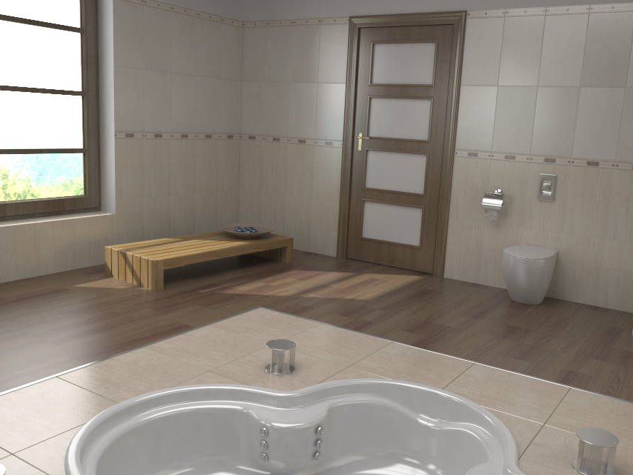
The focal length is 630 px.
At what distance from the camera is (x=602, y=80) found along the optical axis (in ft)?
14.4

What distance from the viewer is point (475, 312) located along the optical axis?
14.1 ft

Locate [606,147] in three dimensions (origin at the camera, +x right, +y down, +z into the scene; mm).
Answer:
(2063, -641, 4436)

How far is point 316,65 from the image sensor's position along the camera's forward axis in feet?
18.8

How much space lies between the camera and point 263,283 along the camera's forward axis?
4823 mm

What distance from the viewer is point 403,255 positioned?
216 inches

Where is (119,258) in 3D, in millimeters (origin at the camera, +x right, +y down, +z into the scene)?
(-1457, 156, 4723)

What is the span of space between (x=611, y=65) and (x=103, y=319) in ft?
12.4

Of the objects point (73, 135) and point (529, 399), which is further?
point (73, 135)

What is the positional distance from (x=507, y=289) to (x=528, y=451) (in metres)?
2.61

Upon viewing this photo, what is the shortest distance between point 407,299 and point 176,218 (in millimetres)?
2371

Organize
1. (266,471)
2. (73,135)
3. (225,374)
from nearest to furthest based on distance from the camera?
1. (266,471)
2. (225,374)
3. (73,135)

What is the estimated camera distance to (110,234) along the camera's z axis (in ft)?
17.1

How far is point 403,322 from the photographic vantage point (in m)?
4.04

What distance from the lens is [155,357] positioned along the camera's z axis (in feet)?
10.7

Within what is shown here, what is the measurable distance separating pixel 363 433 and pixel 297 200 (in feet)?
10.9

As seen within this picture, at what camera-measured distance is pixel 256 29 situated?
19.9 ft

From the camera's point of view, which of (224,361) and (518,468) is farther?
(224,361)

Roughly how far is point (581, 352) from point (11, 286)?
12.3 feet

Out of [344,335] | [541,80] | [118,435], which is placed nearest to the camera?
[118,435]

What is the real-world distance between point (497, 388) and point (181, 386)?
59.6 inches

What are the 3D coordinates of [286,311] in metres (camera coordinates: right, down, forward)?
(-0.19, 0.48, 4.15)

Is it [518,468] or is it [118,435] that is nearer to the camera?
[518,468]
